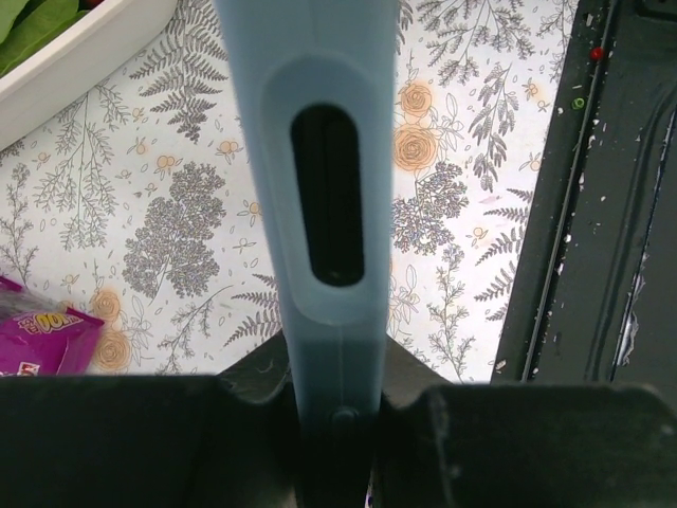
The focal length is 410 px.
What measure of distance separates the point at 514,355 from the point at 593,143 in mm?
189

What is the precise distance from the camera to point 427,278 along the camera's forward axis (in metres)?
0.350

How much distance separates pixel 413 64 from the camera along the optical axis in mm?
353

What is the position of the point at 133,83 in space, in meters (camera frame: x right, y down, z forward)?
(-0.189, -0.160, 0.374)

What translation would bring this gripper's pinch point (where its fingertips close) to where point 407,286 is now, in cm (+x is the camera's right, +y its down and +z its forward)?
(6.0, 0.5, 20.3)

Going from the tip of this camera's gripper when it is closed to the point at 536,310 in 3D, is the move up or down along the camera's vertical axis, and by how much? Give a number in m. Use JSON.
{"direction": "down", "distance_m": 0.025}

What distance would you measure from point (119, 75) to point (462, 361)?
0.400 metres

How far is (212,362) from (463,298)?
22.7 cm

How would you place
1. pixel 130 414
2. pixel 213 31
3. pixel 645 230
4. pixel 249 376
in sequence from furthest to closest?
1. pixel 213 31
2. pixel 645 230
3. pixel 249 376
4. pixel 130 414

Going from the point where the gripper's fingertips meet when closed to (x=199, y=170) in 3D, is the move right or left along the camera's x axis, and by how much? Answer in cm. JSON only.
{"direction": "left", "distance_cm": 12.4}

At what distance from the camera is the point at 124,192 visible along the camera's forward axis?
0.374 meters

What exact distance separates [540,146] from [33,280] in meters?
0.470

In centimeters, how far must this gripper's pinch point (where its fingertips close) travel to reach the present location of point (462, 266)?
22.5

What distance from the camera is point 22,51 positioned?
1.014ft

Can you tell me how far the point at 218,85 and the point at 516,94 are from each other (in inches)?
10.21

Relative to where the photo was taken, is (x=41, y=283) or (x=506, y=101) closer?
(x=506, y=101)

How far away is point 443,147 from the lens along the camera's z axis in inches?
13.78

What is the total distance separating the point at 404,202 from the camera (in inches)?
13.88

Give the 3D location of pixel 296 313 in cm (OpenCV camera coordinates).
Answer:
(-0.6, 0.8, 6.0)

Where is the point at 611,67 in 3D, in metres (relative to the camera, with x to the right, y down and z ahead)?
(0.226, -0.158, 0.338)

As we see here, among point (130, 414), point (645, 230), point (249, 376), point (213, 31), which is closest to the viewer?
point (130, 414)

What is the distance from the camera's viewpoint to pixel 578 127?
0.343m

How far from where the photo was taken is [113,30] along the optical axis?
31.5cm

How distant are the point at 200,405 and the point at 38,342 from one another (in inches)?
13.94

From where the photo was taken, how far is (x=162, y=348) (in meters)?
0.370

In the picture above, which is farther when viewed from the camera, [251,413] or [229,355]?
[229,355]

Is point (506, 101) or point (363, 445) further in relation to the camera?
point (506, 101)
